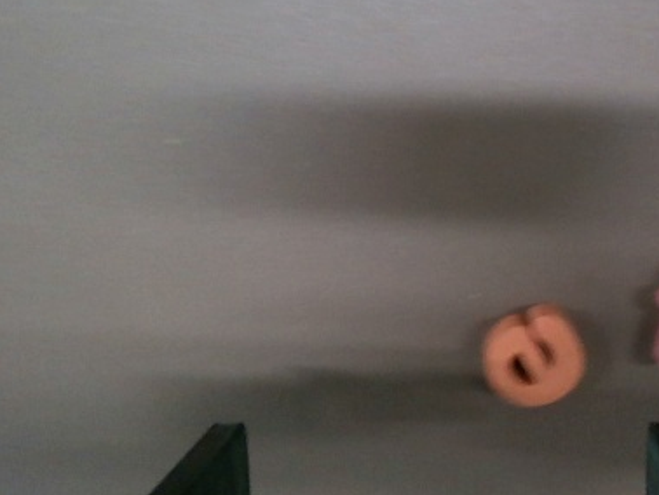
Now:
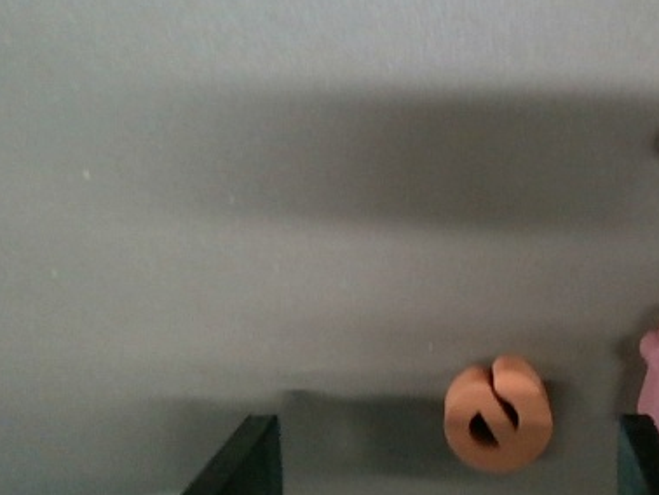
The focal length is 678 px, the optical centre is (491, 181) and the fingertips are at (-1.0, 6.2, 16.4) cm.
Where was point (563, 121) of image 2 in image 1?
[592, 98]
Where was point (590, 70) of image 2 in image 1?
[615, 53]
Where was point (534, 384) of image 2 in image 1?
[564, 328]
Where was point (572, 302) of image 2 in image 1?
[598, 256]
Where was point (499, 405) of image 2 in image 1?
[534, 347]
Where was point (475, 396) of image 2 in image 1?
[511, 341]
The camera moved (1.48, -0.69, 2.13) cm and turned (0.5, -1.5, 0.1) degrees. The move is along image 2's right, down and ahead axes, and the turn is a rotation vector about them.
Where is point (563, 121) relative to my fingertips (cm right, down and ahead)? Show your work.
Match in image 1: (592, 98)
Lens distortion: small
Corrected for the turn = (592, 98) rotated by (-0.5, 1.5, -0.1) degrees = (610, 103)
Parallax in x = 610 - 563 = 47 px
Pixels from centre = 610 - 491 = 119 px
Depth = (focal length × move right - pixels from centre × move ahead) / parallax = (678 × 1.48 - 119 × 2.13) / 47 = (1003.44 - 253.47) / 47 = 749.97 / 47 = 16.0 cm
Right of the camera = (x - centre x) × depth / focal length = (563 - 491) × 16.0 / 678 = 1.7 cm
Down from the camera = (y - centre y) × depth / focal length = (121 - 181) × 16.0 / 678 = -1.4 cm
From the fingertips = (right, down, depth) - fingertips = (1.7, -1.4, 16.0) - (-1.0, 6.2, 16.4) = (2.7, -7.6, -0.4) cm
Between the fingers? no
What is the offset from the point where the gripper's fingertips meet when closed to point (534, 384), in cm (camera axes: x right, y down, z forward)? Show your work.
Match in image 1: (564, 328)
Lens distortion: small
Corrected for the turn = (564, 328) rotated by (-0.5, 1.5, -0.1) degrees = (582, 335)
Parallax in y = 335 - 384 = -49 px
Pixels from centre = 335 - 181 = 154 px
Depth = (focal length × move down - pixels from centre × move ahead) / parallax = (678 × (-0.69) - 154 × 2.13) / (-49) = (-467.82 - 328.02) / (-49) = -795.84 / (-49) = 16.2 cm
Right of the camera = (x - centre x) × depth / focal length = (534 - 491) × 16.2 / 678 = 1.0 cm
Down from the camera = (y - centre y) × depth / focal length = (384 - 181) × 16.2 / 678 = 4.9 cm
From the fingertips = (right, down, depth) - fingertips = (1.0, 4.9, 16.2) - (-1.0, 6.2, 16.4) = (2.0, -1.3, -0.2) cm
Between the fingers? maybe
